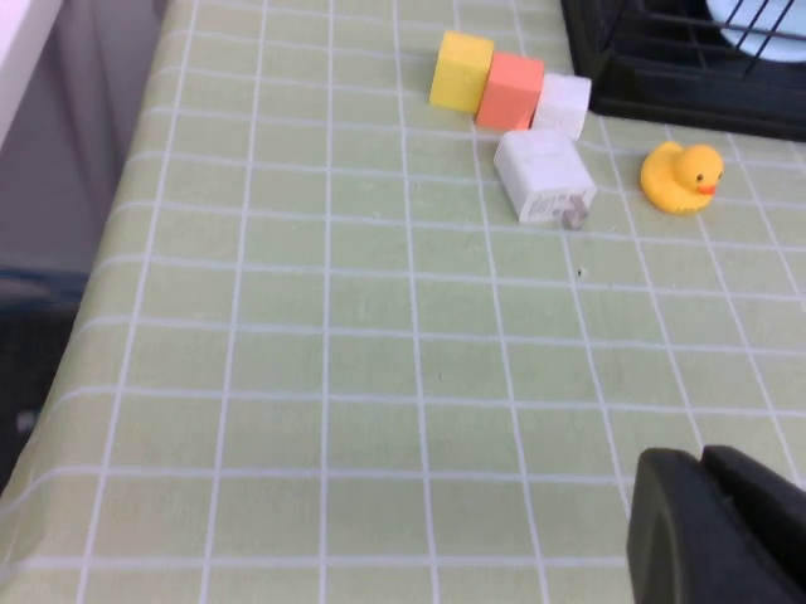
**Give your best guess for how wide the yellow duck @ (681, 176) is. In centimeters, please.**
About 4.8 centimeters.

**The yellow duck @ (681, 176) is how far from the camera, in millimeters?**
I'd estimate 486 millimeters.

